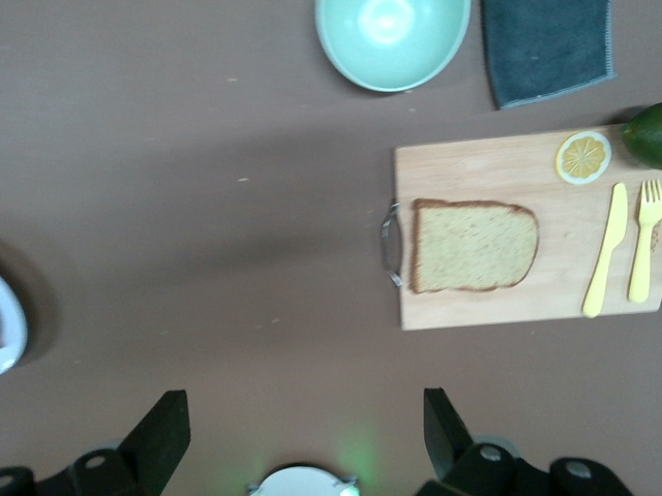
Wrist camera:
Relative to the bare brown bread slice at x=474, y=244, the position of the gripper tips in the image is lower.
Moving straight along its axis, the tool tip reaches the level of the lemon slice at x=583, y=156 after 29cm.
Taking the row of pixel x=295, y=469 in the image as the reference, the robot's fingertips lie above it.
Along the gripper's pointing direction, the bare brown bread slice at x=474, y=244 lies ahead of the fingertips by 32cm.
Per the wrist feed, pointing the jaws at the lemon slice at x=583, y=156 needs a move up.
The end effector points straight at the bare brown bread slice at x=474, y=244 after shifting 18cm to the right and 3cm up.
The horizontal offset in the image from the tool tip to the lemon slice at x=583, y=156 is 29cm to the right.
